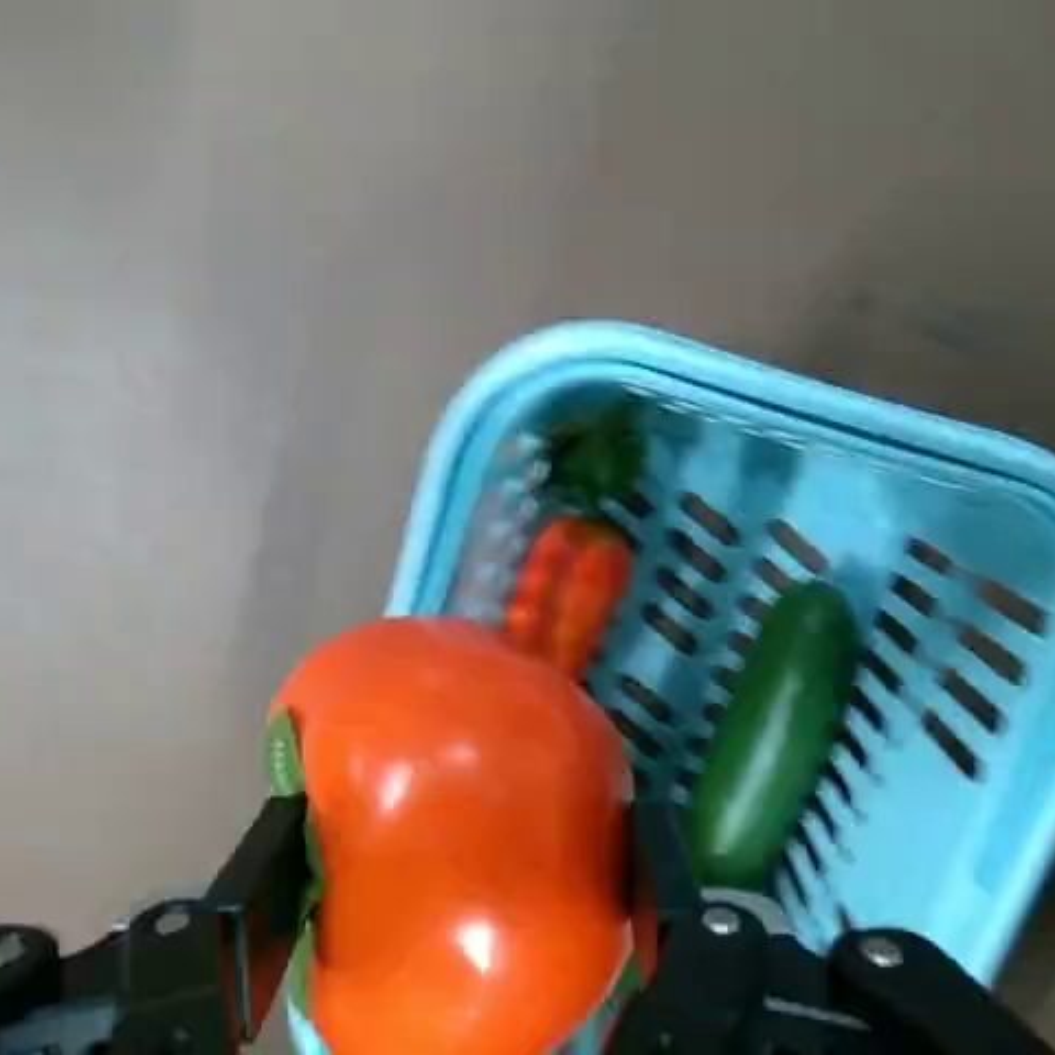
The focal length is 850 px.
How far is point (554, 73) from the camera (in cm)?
35.4
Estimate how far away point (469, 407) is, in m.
0.23
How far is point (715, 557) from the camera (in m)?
0.38
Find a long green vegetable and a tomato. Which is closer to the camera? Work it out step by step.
Long green vegetable: at (772, 728), depth ≈ 35.3 cm
Tomato: at (451, 823), depth ≈ 13.5 cm
Compare the depths: 13.5 < 35.3
Answer: tomato
